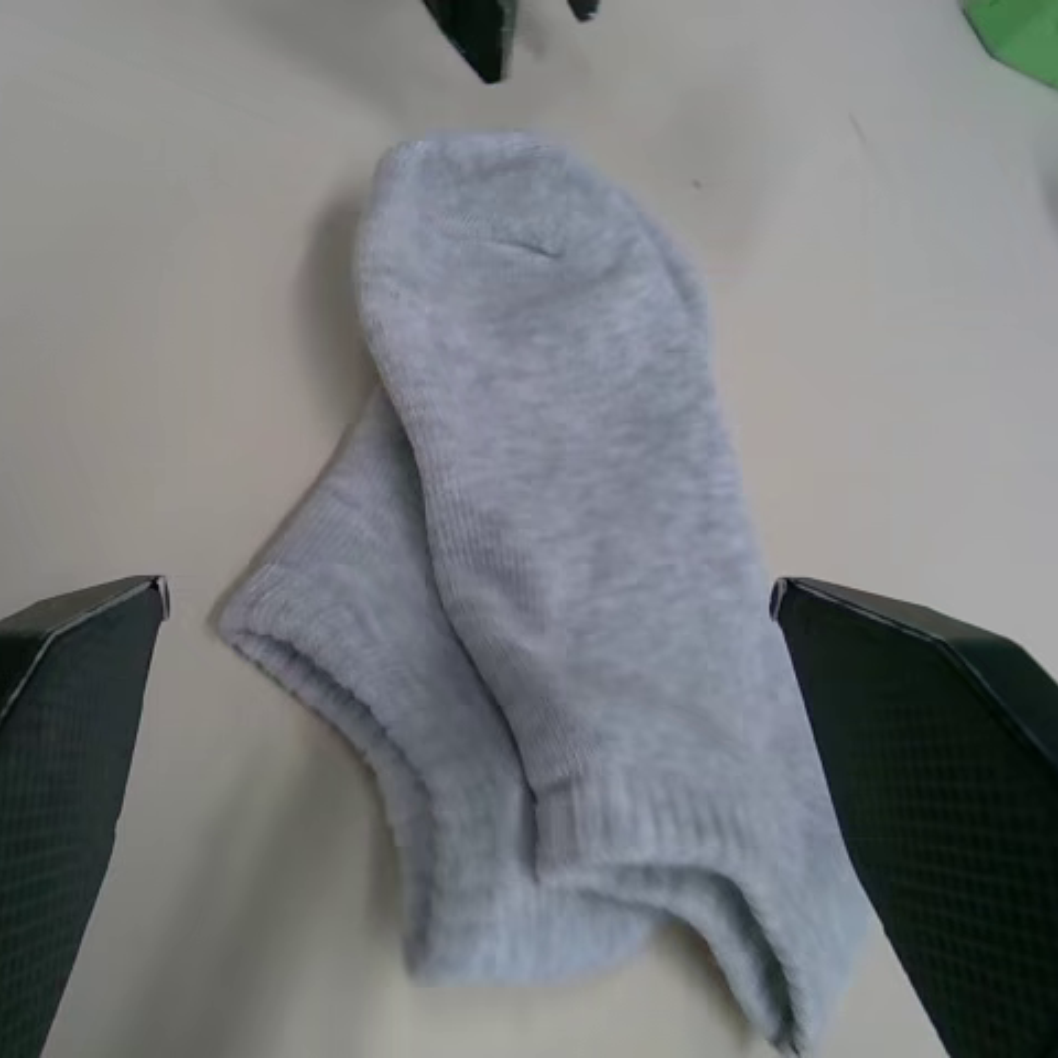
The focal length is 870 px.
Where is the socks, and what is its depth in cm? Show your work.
Position in the image: (547, 574)
Opposite edges: (378, 168), (598, 967)
Span in pixels = √((598 − 378)² + (967 − 168)²) = 829 px
True span ≈ 16.6 cm
Distance = focal length × true span / span in pixels = 870 × 16.6 / 829 = 17.4 cm
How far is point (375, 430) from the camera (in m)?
0.17
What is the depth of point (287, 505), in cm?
16.1
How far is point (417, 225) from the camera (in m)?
0.19
